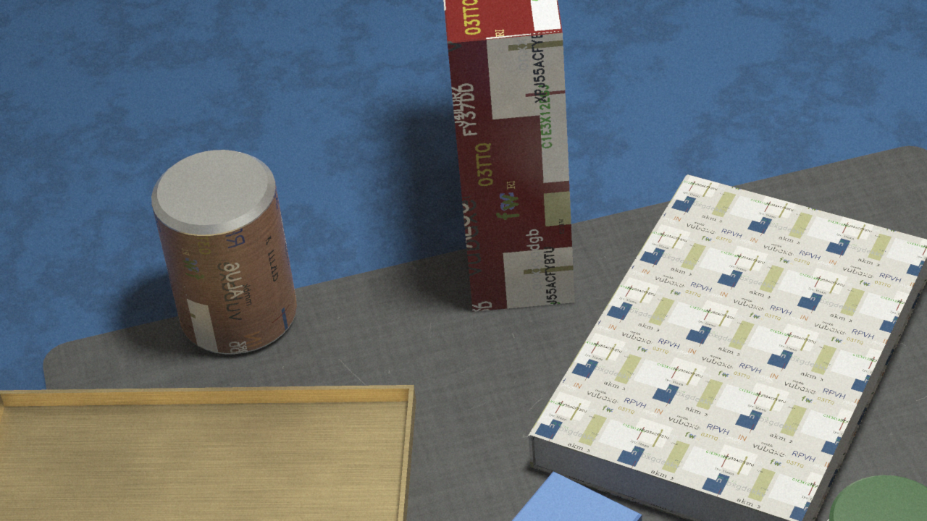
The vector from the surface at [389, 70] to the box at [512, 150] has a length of 0.29 m.
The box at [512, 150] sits 1.19 m from the camera.
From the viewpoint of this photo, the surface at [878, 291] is 1.23 m away.
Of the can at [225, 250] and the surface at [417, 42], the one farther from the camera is the surface at [417, 42].
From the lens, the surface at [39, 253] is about 1.35 m away.
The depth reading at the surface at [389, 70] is 1.46 m.
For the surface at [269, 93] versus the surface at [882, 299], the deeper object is the surface at [269, 93].
